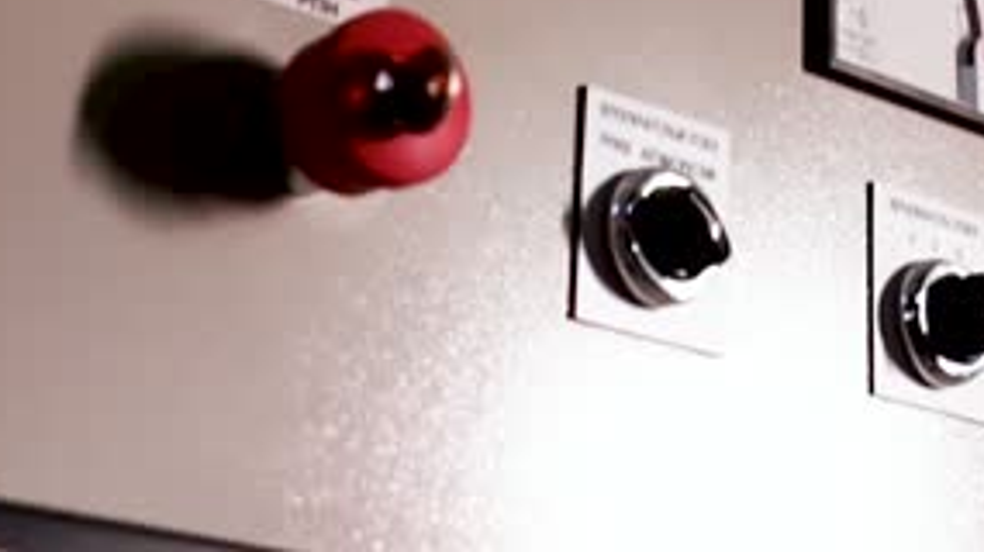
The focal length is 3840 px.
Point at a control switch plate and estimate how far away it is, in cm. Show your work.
Pixel: (650, 222)
Edges: (630, 98), (671, 343)
Span in pixels = sqrt((671 - 630)**2 + (343 - 98)**2) = 248 px
Actual span ~ 5.7 cm
Distance = focal length * actual span / span in pixels = 3840 * 5.7 / 248 = 88.3 cm
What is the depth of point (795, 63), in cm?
94.5
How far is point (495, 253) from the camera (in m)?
0.860
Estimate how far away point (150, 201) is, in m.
0.809
